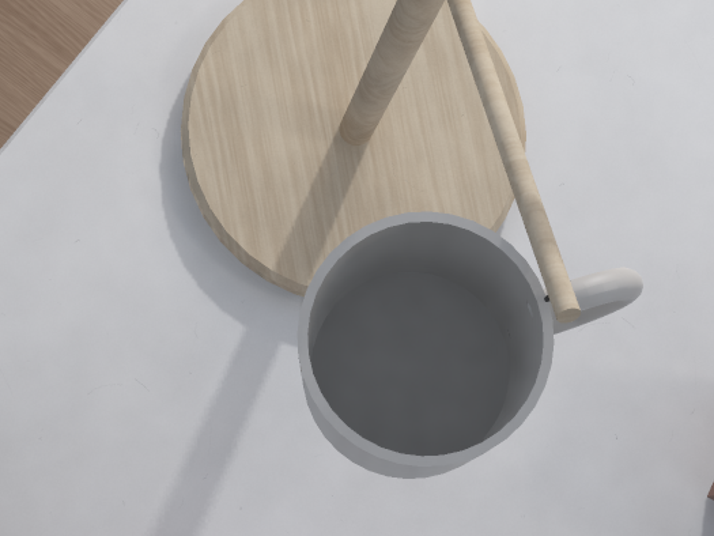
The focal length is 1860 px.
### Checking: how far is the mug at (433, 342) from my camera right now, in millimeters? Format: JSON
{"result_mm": 637}

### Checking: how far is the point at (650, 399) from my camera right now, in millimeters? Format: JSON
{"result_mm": 825}

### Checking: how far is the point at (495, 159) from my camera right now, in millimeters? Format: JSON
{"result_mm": 821}

